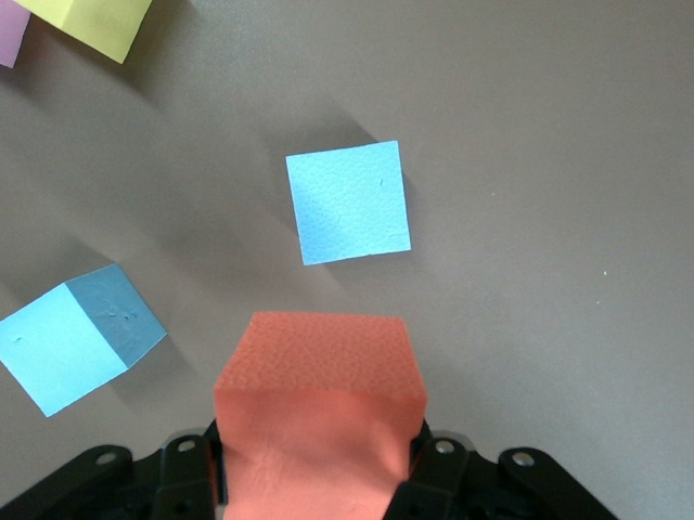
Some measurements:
**Question:** Sweeping the light blue block at (348, 192) away from the yellow block at (106, 24) means moving it which way in the image, right or left?
**Answer:** Right.

**Question:** With one ping from a sonar on the camera, would it pick up the echo off the orange block at (321, 394) before the one off the light blue block at (348, 192)?
**Answer:** Yes.

**Question:** If the picture were flipped upside down, would the yellow block at (106, 24) be below the orange block at (321, 394)?
**Answer:** Yes.

**Question:** If this photo were flipped top to bottom, would the yellow block at (106, 24) appear to the left or right of the orange block at (321, 394)?
**Answer:** Left.

